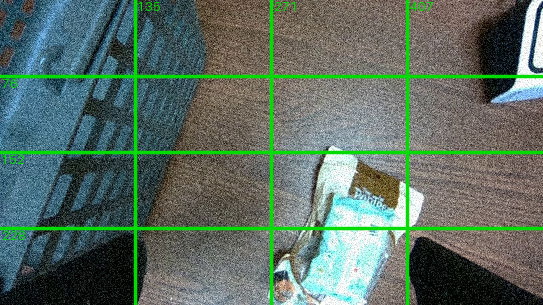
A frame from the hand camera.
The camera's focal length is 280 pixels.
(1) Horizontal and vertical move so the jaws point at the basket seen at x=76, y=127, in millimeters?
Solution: Left by 98 millimetres, up by 23 millimetres
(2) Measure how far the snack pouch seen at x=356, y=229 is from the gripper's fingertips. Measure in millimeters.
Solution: Approximately 268 millimetres
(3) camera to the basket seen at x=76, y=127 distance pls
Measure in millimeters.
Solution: Approximately 138 millimetres
